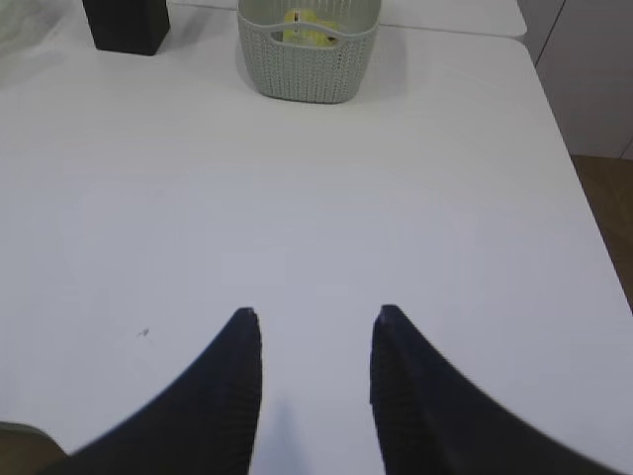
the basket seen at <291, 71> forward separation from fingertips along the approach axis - 44 cm.
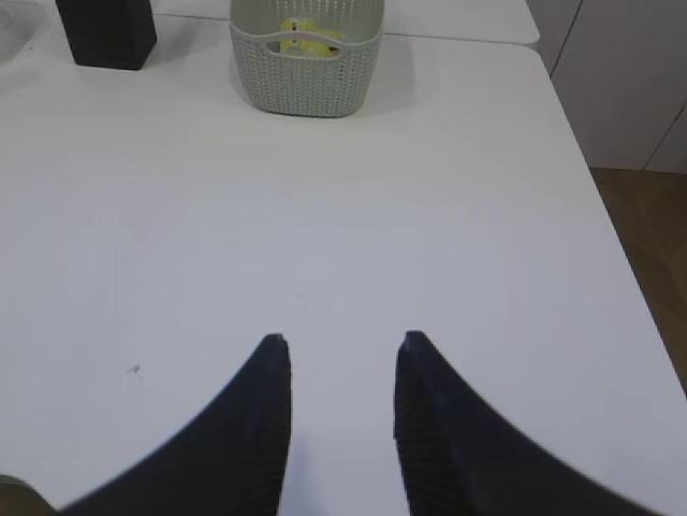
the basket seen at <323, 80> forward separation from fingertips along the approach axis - 44 cm.
